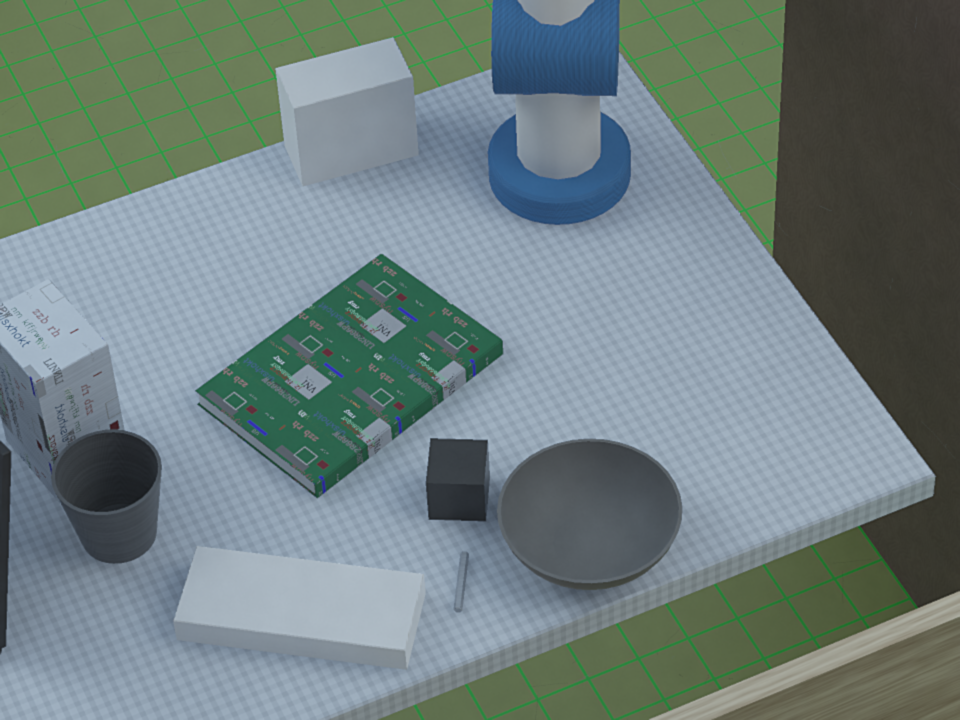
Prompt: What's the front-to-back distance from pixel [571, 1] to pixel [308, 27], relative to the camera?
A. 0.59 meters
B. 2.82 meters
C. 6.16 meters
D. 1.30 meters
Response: D

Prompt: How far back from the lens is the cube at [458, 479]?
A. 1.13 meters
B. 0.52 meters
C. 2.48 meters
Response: C

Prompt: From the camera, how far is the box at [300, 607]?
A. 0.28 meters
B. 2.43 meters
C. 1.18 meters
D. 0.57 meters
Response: B

